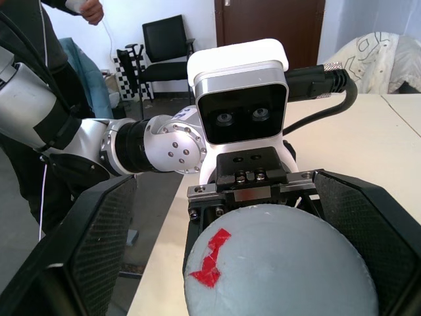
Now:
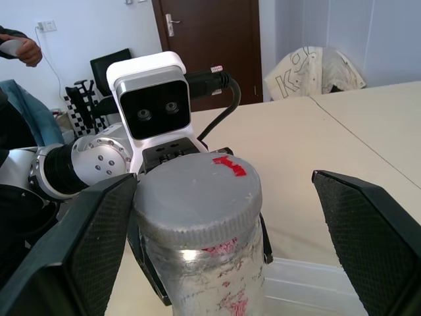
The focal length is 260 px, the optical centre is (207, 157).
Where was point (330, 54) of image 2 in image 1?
[407, 45]
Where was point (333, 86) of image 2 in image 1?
[404, 82]
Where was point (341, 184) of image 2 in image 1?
on the gripper
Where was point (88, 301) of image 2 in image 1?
on the gripper
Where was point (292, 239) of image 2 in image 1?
hidden
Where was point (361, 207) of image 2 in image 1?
on the gripper
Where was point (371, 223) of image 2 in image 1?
on the gripper
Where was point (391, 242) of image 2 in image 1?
on the gripper
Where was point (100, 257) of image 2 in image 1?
on the gripper
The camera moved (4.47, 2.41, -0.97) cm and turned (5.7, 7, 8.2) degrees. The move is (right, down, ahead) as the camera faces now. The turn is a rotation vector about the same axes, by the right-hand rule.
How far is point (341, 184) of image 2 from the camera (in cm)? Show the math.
Same point in image 1: it moves with the camera, so can't triangulate
Estimated depth ≈ 8.3 cm
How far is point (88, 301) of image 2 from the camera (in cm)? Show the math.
Same point in image 1: it moves with the camera, so can't triangulate
Estimated depth ≈ 6.1 cm
